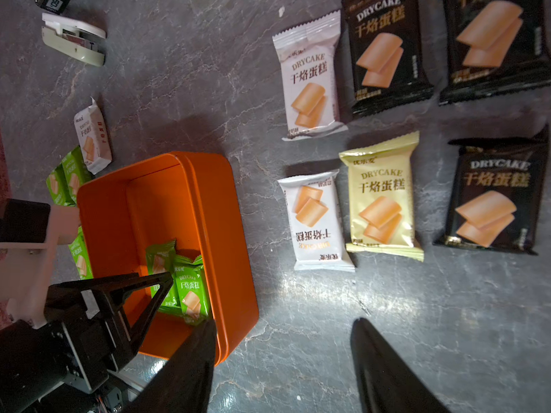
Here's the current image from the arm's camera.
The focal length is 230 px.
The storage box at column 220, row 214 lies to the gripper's left.
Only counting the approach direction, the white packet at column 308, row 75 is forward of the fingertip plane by 144 mm.
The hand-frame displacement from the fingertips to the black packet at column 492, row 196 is 130 mm to the right, 27 mm up and 69 mm forward.
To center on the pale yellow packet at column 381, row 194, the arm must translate right.
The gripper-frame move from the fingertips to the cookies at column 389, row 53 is 73 mm to the right, 102 mm up and 123 mm forward.
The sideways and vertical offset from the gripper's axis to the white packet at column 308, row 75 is 20 mm to the right and 90 mm up.
